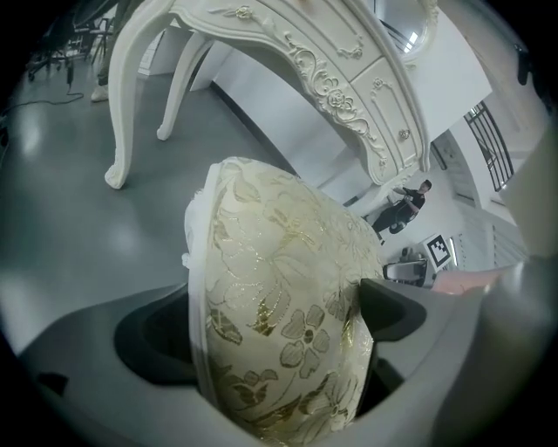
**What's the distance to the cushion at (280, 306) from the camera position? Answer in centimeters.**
I'd say 7.1 centimeters.

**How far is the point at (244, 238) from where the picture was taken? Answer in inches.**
Depth: 3.3 inches.

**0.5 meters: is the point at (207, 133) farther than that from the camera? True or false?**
True.

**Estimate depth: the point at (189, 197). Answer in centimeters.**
The point at (189, 197) sits about 46.9 centimeters away.

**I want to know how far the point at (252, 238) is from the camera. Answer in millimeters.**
Looks like 87 millimeters.

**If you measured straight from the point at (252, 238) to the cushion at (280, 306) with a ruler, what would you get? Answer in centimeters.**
Approximately 4.6 centimeters.

